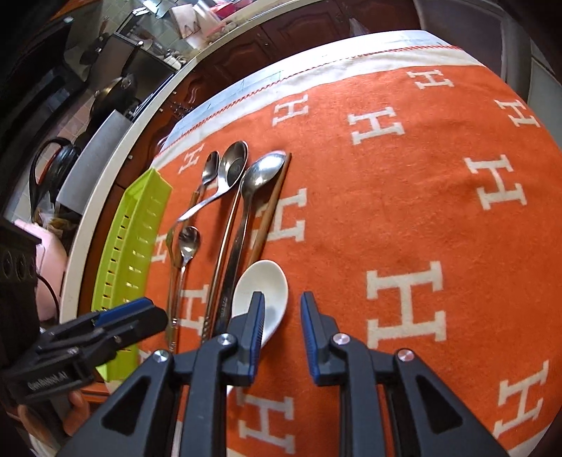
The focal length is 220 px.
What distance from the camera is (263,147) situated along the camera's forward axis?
0.213 meters

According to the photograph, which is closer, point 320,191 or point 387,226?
point 387,226

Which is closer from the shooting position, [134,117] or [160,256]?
[160,256]

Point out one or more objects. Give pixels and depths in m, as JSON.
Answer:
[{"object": "white ceramic soup spoon", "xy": [265, 276], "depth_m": 0.139}]

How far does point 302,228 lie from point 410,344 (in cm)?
10.4

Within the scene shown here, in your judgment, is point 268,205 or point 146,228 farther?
point 146,228

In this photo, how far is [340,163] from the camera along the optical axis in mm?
157

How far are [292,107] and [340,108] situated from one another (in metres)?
0.066

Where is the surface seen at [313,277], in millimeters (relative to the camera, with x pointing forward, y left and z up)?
(134, -20, -22)

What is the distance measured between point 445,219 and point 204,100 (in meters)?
1.005

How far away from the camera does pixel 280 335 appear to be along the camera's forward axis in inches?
5.10

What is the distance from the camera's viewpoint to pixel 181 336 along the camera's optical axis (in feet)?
0.563

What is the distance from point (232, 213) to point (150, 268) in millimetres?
150

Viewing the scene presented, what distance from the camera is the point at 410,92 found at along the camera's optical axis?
14.8cm

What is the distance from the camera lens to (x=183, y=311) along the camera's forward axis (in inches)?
7.15

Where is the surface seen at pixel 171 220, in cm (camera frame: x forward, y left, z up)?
(25.3, 14.3, 2.9)

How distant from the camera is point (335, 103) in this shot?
7.41 inches

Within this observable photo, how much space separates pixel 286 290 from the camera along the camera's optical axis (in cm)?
12.7
